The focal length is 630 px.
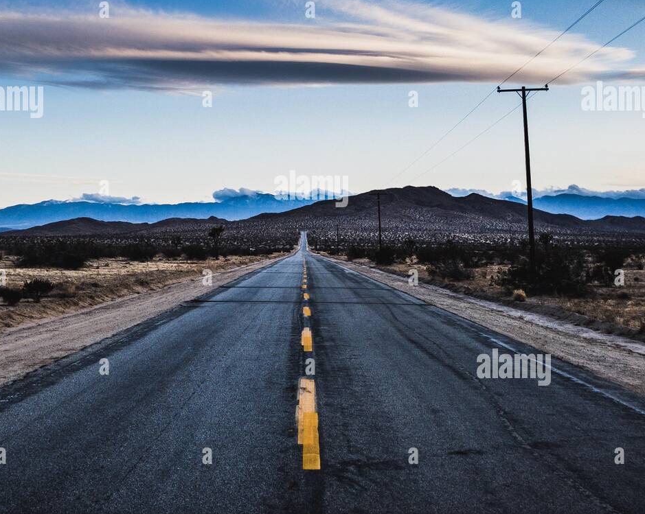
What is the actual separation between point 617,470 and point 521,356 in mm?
5893

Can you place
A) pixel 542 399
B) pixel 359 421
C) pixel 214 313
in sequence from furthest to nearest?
pixel 214 313 > pixel 542 399 > pixel 359 421

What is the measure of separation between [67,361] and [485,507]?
7573 mm

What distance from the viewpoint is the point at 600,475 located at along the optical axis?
514 cm

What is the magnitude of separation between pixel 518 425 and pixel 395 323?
860cm

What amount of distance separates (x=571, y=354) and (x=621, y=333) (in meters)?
4.46

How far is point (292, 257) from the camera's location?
6813 centimetres

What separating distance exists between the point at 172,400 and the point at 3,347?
6.14 m

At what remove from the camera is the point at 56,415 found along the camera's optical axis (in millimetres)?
6773

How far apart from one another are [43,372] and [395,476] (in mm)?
6199

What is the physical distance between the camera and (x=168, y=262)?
186ft

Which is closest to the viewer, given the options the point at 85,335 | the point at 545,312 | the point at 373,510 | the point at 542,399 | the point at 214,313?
the point at 373,510

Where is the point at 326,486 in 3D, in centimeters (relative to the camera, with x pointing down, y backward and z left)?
(170, -474, -3)

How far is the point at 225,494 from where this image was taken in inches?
179

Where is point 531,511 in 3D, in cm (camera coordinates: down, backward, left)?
(172, -439, -141)

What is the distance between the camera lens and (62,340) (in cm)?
1249

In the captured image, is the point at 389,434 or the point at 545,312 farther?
the point at 545,312

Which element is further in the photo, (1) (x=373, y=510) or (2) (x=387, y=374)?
(2) (x=387, y=374)

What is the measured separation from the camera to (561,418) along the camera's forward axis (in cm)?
701

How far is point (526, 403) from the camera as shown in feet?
25.2

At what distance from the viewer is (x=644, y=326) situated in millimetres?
14875

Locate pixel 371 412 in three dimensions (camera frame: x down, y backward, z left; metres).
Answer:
(1.72, -7.08, -0.54)

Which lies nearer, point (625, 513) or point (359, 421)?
point (625, 513)
